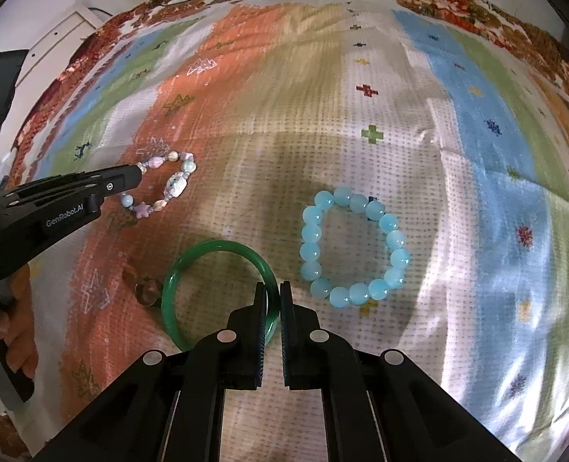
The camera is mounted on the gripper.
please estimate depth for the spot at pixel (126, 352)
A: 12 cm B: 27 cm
A
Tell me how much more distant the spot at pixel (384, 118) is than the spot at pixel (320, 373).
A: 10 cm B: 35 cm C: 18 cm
A
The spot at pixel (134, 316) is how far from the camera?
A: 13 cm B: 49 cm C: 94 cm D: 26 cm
A
